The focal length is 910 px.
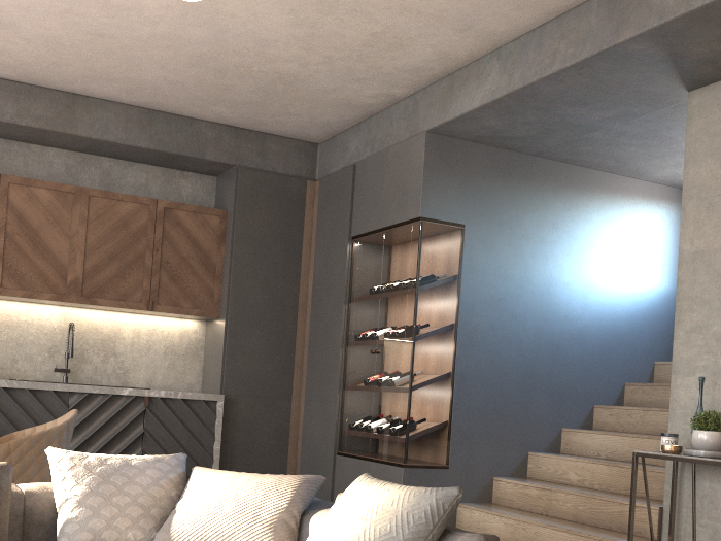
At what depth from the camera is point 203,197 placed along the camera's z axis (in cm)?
764

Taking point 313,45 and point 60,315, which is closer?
point 313,45

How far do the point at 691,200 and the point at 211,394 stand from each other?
12.2 feet

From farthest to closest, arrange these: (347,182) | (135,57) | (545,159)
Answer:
1. (347,182)
2. (545,159)
3. (135,57)

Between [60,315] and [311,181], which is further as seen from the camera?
[311,181]

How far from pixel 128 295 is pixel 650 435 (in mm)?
3902

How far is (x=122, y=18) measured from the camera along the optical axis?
5379 mm

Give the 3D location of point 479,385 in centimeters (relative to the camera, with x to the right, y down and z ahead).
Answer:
(80, 77, 608)

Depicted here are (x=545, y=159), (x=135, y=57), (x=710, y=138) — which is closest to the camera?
(x=710, y=138)

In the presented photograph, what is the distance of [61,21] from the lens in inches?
216

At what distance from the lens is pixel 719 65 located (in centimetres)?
467

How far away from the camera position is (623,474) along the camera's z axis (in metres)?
5.38

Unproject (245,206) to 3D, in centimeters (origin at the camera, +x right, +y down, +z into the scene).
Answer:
(-90, -49, 726)

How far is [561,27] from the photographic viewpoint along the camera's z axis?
4917 millimetres

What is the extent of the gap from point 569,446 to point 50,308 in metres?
4.01

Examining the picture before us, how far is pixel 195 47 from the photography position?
575cm

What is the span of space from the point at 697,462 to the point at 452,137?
2819 mm

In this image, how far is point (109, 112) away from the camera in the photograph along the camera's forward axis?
6.87 m

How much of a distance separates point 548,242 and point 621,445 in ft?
4.96

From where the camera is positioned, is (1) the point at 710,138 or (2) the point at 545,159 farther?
(2) the point at 545,159

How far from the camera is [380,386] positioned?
244 inches

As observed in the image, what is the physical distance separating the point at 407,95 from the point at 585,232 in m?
1.61

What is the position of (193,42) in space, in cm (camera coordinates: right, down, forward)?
(-101, -136, 567)
